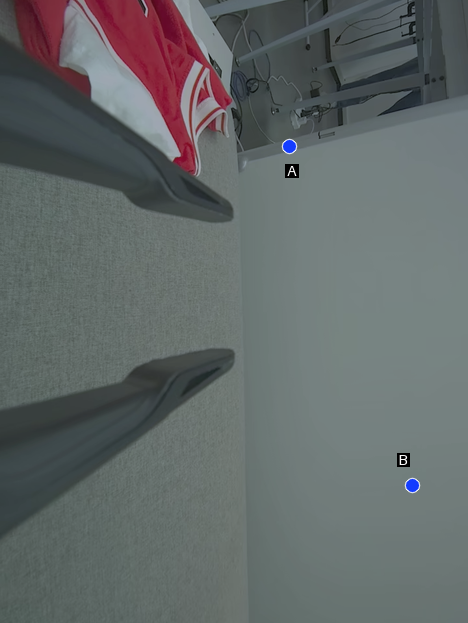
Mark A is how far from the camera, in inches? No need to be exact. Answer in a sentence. Looking through the camera, mark A is about 27 inches away.
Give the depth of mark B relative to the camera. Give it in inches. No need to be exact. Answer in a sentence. The estimated depth of mark B from the camera is 23 inches.
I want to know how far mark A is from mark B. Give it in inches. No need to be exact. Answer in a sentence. The Euclidean distance from mark A to mark B measures 28 inches.
